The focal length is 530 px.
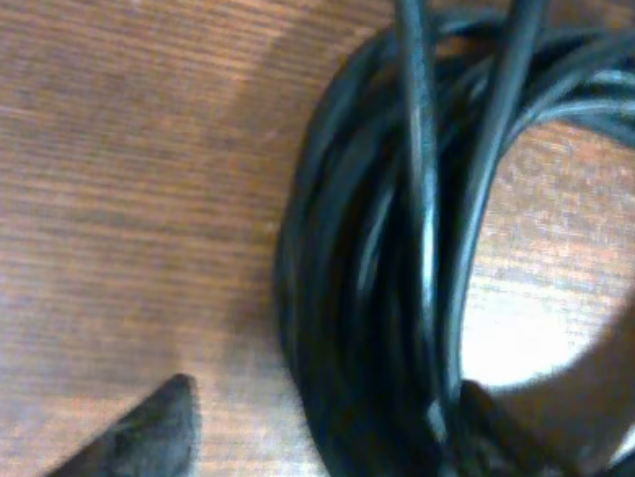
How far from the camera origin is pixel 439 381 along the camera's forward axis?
9.5 cm

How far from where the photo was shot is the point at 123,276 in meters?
0.102

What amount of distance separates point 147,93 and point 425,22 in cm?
5.2

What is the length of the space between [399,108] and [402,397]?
5.3 cm

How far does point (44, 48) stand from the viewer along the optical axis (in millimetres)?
93

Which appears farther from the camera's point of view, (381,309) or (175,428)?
(381,309)

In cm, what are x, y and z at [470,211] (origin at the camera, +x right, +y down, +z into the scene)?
(2.6, -0.5, 9.1)

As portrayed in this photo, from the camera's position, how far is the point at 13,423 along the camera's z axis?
0.103m

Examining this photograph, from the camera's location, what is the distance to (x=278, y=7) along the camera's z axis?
0.099m

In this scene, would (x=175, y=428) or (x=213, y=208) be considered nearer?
(x=175, y=428)

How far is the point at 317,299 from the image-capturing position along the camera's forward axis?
9.7 centimetres

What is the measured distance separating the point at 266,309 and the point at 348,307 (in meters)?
0.018

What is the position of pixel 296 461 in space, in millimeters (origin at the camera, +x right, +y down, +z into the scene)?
(-4, 47, 115)

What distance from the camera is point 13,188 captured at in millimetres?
96

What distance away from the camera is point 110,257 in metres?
0.101

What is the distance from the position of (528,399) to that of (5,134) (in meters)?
0.122

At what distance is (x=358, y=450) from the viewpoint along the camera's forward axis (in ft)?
0.320

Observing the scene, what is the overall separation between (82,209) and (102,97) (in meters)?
0.021

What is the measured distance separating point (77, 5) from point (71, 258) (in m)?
0.046

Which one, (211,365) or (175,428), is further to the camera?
(211,365)

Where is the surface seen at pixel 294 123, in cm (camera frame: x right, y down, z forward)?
(-0.4, -2.3, 10.3)
